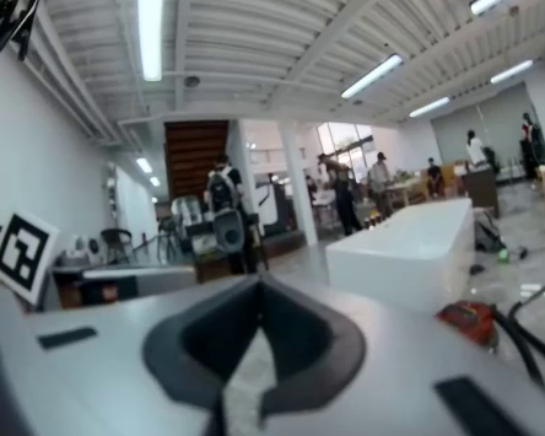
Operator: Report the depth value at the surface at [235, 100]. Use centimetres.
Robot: Approximately 283.9 centimetres.
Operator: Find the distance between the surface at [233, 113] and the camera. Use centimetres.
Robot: Approximately 287.1 centimetres.
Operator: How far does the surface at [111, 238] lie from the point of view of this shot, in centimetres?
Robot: Approximately 249.5 centimetres.
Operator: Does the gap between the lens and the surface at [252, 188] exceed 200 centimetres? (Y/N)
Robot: Y.
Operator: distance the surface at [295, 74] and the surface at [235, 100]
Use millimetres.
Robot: Approximately 1189 millimetres.
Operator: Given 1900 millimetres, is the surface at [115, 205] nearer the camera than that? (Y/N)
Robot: N.
